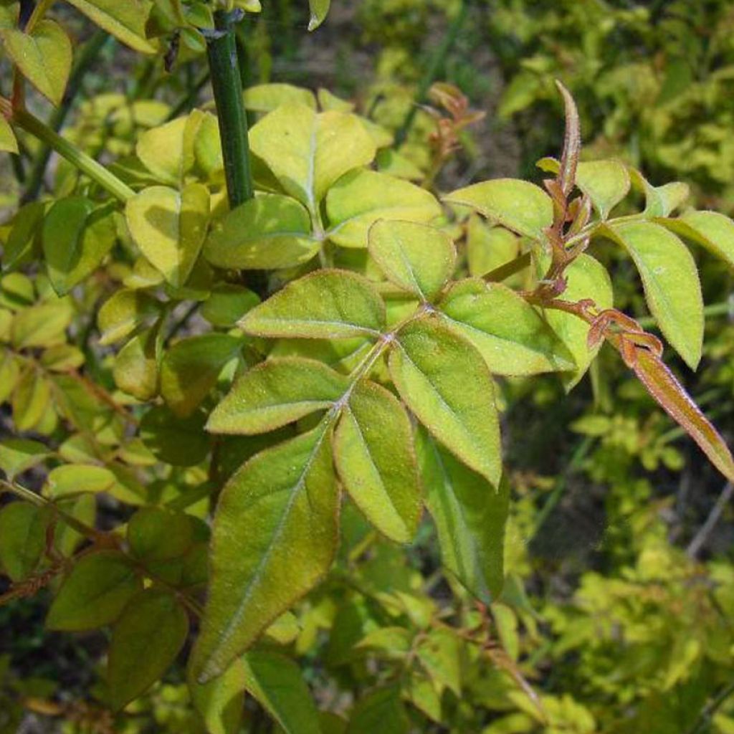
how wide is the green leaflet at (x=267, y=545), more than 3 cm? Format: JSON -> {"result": false}
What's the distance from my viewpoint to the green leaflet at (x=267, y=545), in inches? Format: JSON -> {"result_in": 7.3}
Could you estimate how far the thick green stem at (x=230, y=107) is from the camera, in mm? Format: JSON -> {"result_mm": 217}
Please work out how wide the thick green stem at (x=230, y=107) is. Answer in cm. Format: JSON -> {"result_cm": 0.4}
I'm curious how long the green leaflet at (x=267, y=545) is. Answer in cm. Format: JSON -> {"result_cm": 4.0}
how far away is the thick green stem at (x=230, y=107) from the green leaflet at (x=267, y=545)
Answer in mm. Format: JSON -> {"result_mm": 77}
